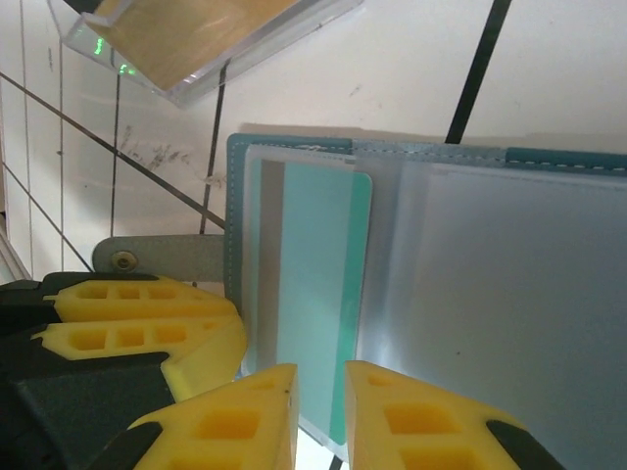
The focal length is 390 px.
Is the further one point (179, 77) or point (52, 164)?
point (52, 164)

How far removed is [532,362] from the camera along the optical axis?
82 mm

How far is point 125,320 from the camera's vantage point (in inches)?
5.02

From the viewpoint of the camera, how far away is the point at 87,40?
143mm

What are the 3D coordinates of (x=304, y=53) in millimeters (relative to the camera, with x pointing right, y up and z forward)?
(-3, 60, 124)

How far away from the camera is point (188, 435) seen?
0.061 metres

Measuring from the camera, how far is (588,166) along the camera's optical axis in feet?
0.253

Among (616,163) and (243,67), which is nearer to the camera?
(616,163)

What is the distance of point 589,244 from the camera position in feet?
0.244

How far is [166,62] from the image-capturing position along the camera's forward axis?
147 millimetres

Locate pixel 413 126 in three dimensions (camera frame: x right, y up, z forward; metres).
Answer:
(0.027, 0.030, 0.102)

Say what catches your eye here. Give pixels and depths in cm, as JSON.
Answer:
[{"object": "tan card", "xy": [186, 33], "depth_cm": 13.2}]

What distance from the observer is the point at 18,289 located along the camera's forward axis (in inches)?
5.25

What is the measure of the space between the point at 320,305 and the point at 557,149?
7.5cm

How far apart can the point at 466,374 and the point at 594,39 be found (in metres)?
0.076

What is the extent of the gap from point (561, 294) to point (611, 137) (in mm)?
32

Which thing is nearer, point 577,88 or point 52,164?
point 577,88

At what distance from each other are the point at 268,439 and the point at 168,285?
108 mm
